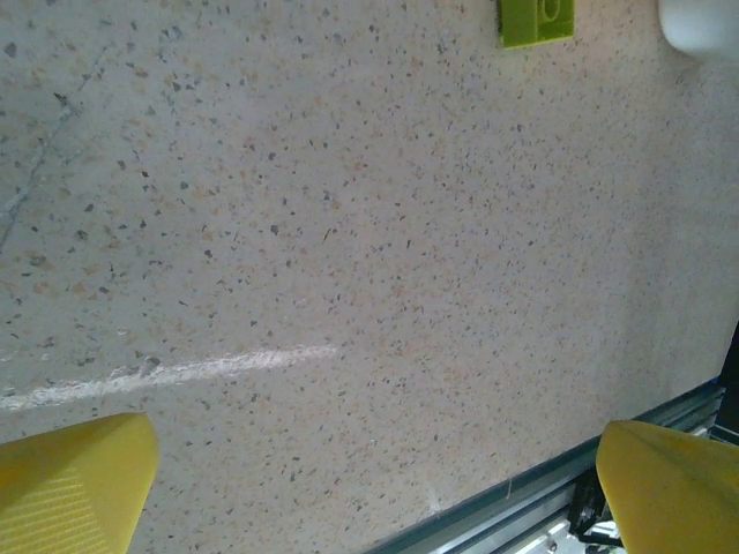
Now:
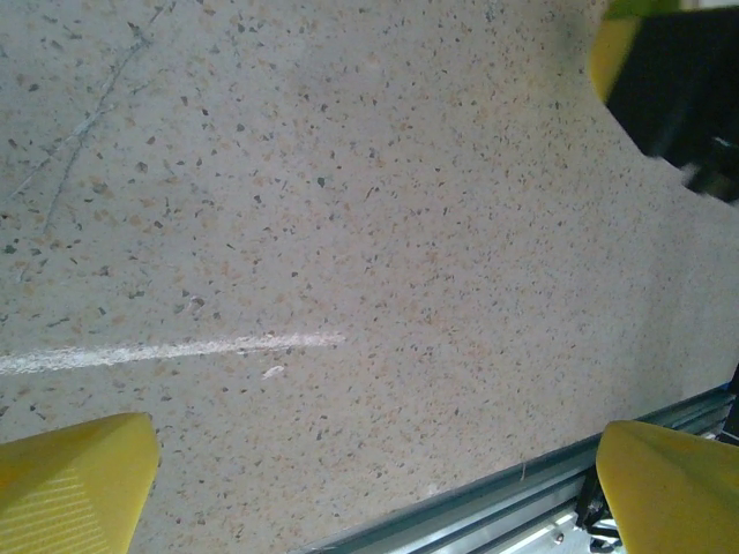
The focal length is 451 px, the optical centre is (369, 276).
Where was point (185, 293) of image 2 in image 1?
[138, 354]
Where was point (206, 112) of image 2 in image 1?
[146, 174]
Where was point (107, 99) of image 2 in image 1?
[38, 172]
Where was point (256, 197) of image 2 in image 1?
[207, 252]
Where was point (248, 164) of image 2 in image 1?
[195, 220]
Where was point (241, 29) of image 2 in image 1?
[177, 88]
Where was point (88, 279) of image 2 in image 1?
[32, 352]
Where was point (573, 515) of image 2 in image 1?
[565, 523]
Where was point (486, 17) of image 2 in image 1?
[438, 49]
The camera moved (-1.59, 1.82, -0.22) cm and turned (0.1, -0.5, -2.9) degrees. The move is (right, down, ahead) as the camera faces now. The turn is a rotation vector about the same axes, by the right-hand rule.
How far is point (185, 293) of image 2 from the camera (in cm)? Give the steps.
In image 1: (138, 354)
Lens distortion: small
Corrected for the turn = (138, 354) rotated by (-0.1, 0.5, 2.9) degrees = (139, 343)
Parallax in y = 343 − 293 = 50 px
Pixels from centre = 343 − 276 = 67 px
Depth = (focal length × move down − pixels from centre × move ahead) ÷ parallax = (451 × 1.82 − 67 × (-0.22)) ÷ 50 = (820.82 − (-14.74)) ÷ 50 = 835.56 ÷ 50 = 16.7 cm
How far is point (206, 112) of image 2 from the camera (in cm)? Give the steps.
In image 1: (146, 174)
Lens distortion: small
Corrected for the turn = (146, 174) rotated by (-0.1, 0.5, 2.9) degrees = (156, 164)
Parallax in y = 164 − 112 = 52 px
Pixels from centre = 164 − 276 = -112 px
Depth = (focal length × move down − pixels from centre × move ahead) ÷ parallax = (451 × 1.82 − (-112) × (-0.22)) ÷ 52 = (820.82 − 24.64) ÷ 52 = 796.18 ÷ 52 = 15.3 cm
